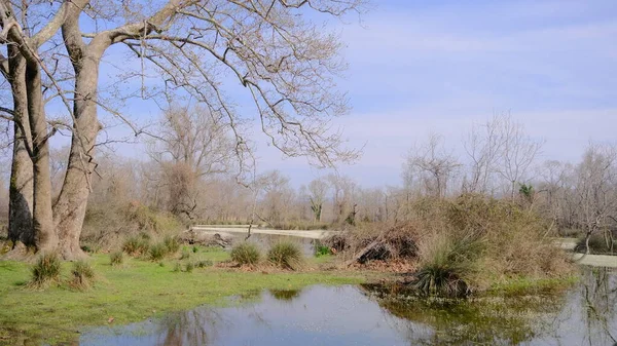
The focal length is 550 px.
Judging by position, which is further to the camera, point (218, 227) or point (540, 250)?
point (218, 227)

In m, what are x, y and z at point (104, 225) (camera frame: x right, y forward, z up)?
(-7.21, 19.42, -1.85)

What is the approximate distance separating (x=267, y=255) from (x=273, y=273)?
3.39 feet

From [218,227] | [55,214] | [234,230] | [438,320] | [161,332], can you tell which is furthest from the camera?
[218,227]

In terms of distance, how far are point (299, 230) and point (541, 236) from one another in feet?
102

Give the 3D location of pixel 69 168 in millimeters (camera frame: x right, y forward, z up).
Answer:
(-5859, 13469, 101)

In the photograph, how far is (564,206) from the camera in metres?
41.7

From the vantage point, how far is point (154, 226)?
21797mm

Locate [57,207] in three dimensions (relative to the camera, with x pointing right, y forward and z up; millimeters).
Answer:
(-6165, 13477, -857)

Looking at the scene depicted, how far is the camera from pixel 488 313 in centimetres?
966

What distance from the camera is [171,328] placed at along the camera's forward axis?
7.77m

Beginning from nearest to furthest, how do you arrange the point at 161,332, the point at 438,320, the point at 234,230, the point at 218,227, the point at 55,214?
1. the point at 161,332
2. the point at 438,320
3. the point at 55,214
4. the point at 234,230
5. the point at 218,227

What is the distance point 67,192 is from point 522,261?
11704mm

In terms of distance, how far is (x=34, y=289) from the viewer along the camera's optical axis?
9273mm

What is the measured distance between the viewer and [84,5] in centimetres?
1295

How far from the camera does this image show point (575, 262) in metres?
16.8

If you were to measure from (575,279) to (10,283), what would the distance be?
13.7m

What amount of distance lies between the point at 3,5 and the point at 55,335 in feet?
19.9

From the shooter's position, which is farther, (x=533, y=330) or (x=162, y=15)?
(x=162, y=15)

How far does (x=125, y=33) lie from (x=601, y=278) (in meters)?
14.6

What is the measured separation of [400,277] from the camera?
13.9 m

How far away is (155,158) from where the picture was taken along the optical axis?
3066cm

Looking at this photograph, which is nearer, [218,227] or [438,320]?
[438,320]
